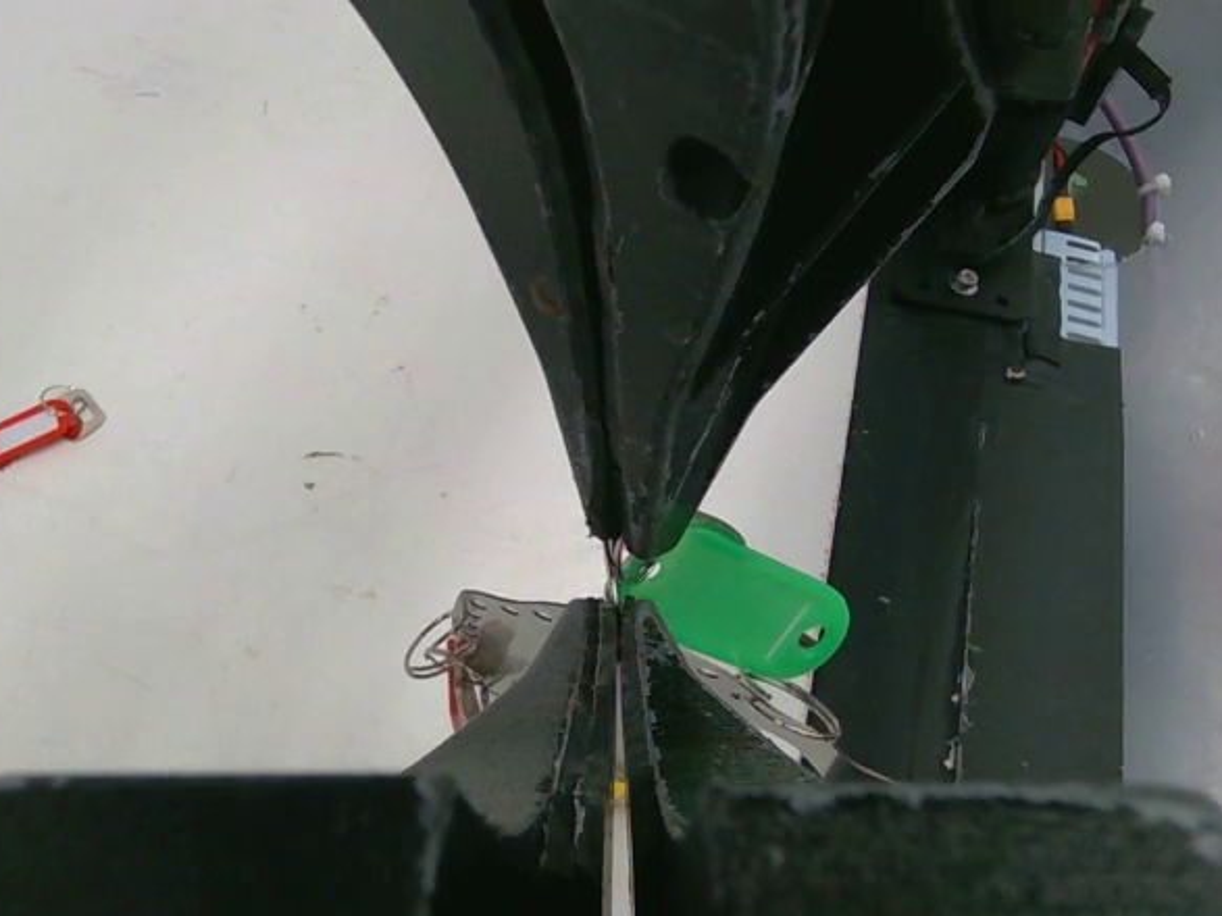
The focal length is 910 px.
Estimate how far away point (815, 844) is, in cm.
3.2
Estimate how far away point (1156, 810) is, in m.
0.03
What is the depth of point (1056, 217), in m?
0.49
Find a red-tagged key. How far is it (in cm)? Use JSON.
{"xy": [44, 425], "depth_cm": 40.2}
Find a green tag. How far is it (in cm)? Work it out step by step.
Position in the image: (750, 613)
Endpoints: (704, 655), (762, 554)
Size in the image = sqrt((762 - 704)^2 + (655 - 554)^2) = 116 px
Physical size ≈ 2.3 cm
Depth = focal length * physical size / size in the image = 910 * 2.3 / 116 = 18.0 cm
